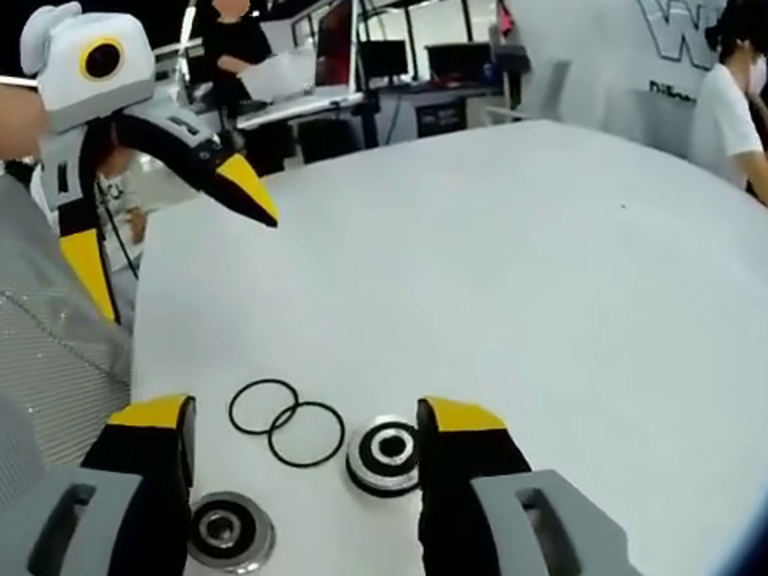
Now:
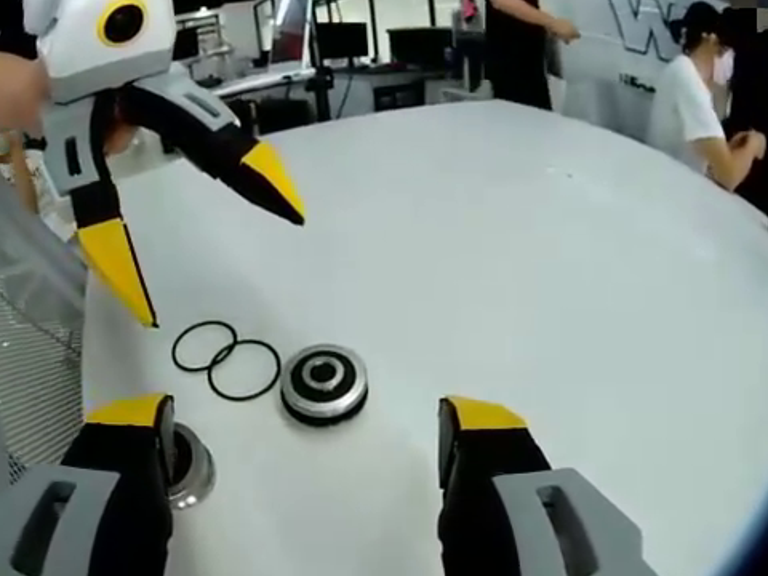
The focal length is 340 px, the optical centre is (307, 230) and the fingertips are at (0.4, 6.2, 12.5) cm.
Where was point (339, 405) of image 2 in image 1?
[406, 479]
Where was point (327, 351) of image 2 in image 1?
[396, 422]
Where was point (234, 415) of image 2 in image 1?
[296, 482]
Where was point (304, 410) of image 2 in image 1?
[371, 483]
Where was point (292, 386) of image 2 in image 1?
[359, 458]
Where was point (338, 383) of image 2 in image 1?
[407, 457]
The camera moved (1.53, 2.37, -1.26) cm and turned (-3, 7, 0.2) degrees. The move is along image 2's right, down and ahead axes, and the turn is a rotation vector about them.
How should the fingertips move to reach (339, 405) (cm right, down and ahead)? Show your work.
In image 1: (406, 479)
Lens distortion: too large to triangulate
Depth by eye ≈ 13.7 cm
Right of the camera ≈ 1.4 cm
Down from the camera ≈ 7.8 cm
From the fingertips = (right, down, depth) - fingertips = (1.4, 7.8, 13.7) - (0.4, 6.2, 12.5) = (1.0, 1.6, 1.2) cm
Would closing now pinch that exact spot? maybe
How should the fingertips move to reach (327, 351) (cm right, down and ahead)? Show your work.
In image 1: (396, 422)
Lens distortion: too large to triangulate
Depth by eye ≈ 15.7 cm
Right of the camera ≈ 0.9 cm
Down from the camera ≈ 5.8 cm
From the fingertips = (right, down, depth) - fingertips = (0.9, 5.8, 15.7) - (0.4, 6.2, 12.5) = (0.5, -0.4, 3.2) cm
Would closing now pinch that exact spot? no
